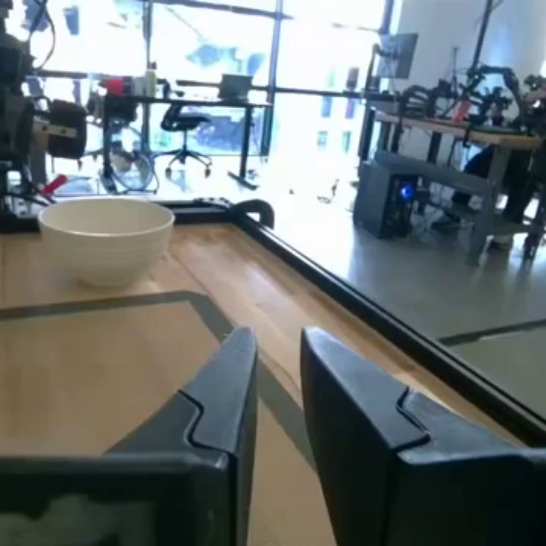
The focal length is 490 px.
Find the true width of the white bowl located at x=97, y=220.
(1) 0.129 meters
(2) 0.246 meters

(1)

